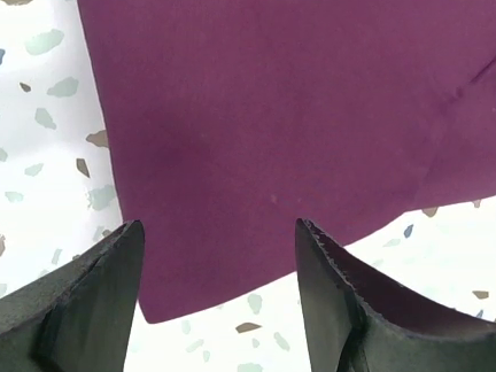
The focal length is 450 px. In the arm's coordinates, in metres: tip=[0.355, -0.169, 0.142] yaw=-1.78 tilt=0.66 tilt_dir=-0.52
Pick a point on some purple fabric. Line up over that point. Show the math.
Purple fabric: pixel (346, 51)
Spot straight below the gripper: (188, 165)
Gap right in the image ≈ 0.086 m
Gap up in the image ≈ 0.057 m
Image right, in the arm's axes = (cos(yaw), sin(yaw)) = (cos(-1.78), sin(-1.78)) = (-0.208, -0.978)
Image up, in the arm's axes = (-sin(yaw), cos(yaw)) = (0.978, -0.208)
Move = gap right × image right + gap up × image up = 0.086 × (-0.208, -0.978) + 0.057 × (0.978, -0.208) = (0.038, -0.096) m
New position = tip + move = (0.355, -0.169) + (0.038, -0.096) = (0.393, -0.265) m
Length of the move = √(0.038² + (-0.096)²) = 0.103 m
Lined up to begin with (within 0.02 m)? 0.103 ≥ 0.02, so no
